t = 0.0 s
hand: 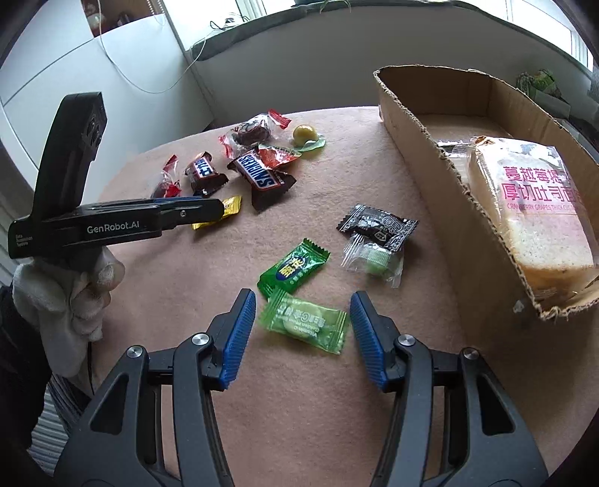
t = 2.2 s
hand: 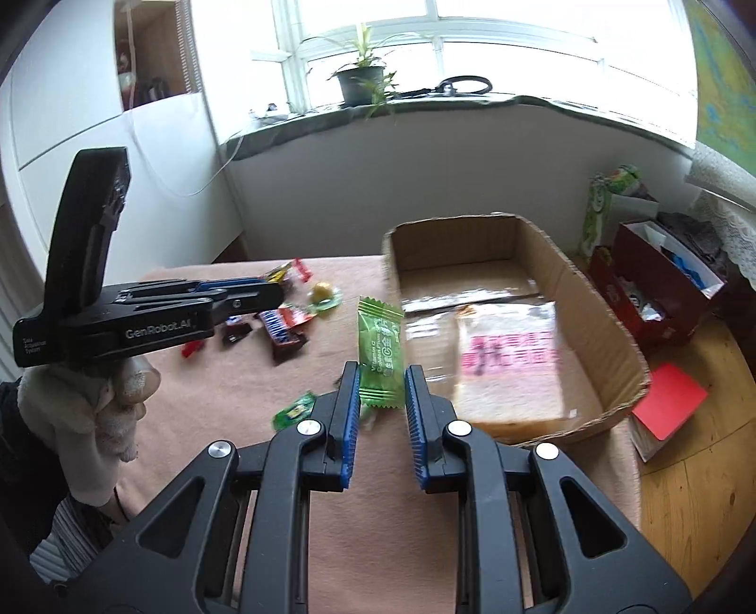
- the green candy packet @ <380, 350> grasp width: 21 mm
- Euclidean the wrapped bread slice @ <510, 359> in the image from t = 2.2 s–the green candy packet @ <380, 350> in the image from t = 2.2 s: 115 mm
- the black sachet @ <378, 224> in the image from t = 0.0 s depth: 141 mm
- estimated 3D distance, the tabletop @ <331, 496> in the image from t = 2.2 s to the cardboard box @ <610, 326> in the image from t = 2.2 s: 247 mm
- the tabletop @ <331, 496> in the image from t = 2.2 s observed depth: 169 mm
